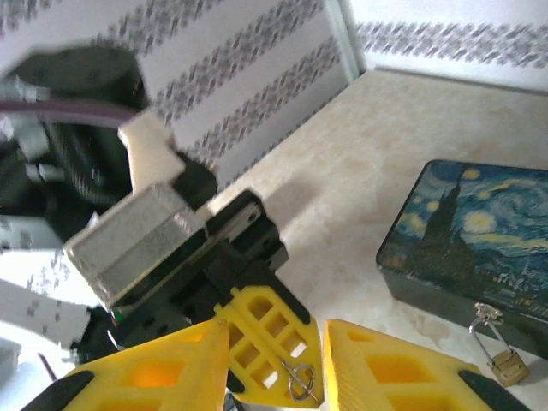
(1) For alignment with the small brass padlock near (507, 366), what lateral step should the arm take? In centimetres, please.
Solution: right: 22.4 cm
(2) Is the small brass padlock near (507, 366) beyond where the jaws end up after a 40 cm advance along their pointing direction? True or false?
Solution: false
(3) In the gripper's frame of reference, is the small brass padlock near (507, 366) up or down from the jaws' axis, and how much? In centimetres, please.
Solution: down: 21.0 cm
